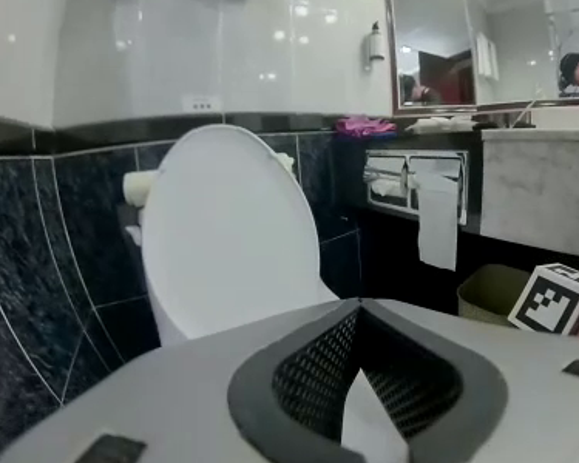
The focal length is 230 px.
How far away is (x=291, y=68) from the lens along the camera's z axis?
0.65 m

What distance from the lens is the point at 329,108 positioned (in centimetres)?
74.0

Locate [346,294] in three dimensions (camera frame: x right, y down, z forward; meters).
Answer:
(0.236, 0.278, 1.001)

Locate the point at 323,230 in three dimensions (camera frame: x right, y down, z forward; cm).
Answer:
(12.3, -0.1, 86.7)

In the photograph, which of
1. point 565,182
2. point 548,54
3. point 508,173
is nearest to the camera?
point 565,182

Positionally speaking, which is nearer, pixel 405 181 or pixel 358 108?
pixel 405 181

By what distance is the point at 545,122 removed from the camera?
45.3 cm

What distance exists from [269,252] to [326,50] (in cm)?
70.7

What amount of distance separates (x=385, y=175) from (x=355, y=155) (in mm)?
137

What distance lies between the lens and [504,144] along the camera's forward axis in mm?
279

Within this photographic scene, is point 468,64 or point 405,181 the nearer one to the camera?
point 405,181

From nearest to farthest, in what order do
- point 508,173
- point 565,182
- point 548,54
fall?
point 565,182 → point 508,173 → point 548,54

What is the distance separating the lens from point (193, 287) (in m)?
0.47

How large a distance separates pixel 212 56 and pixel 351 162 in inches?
20.76

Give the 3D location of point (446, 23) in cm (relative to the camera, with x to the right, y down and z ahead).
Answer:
(65.6, -93.4, 61.7)

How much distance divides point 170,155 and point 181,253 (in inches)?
7.31

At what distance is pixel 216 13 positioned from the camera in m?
0.51

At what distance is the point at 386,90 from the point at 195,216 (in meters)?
0.88

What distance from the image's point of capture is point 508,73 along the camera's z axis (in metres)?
0.55

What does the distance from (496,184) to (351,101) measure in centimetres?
63.0

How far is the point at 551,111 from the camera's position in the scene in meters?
0.41

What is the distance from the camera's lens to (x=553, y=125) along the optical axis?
431 mm

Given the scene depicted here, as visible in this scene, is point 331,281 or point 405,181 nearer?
point 405,181
